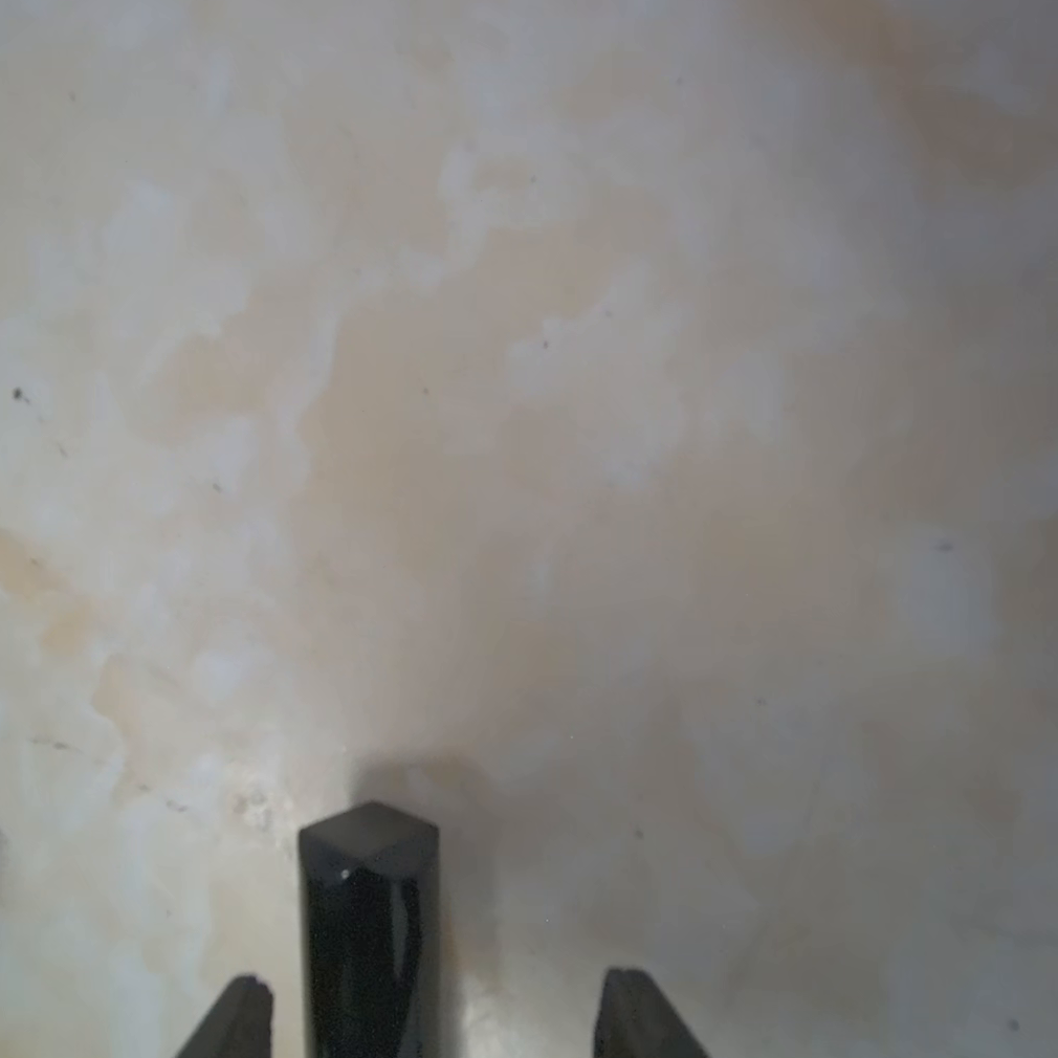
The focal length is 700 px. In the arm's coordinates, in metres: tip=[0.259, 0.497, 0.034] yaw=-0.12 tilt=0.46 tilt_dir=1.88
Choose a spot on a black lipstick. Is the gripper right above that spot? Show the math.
Black lipstick: at (371, 984)
Spot straight below the gripper: (440, 978)
Gap right in the picture ≈ -0.008 m
Gap up in the picture ≈ 0.001 m
Picture right, in the arm's axes = (cos(yaw), sin(yaw)) = (cos(-0.12), sin(-0.12)) = (0.993, -0.120)
Picture up, in the arm's axes = (-sin(yaw), cos(yaw)) = (0.120, 0.993)
Move = gap right × picture right + gap up × picture up = -0.008 × (0.993, -0.120) + 0.001 × (0.120, 0.993) = (-0.008, 0.002) m
New position = tip + move = (0.259, 0.497) + (-0.008, 0.002) = (0.251, 0.499) m
Length of the move = √((-0.008)² + 0.002²) = 0.008 m
Lined up (within 0.02 m)? 0.008 < 0.02, so yes
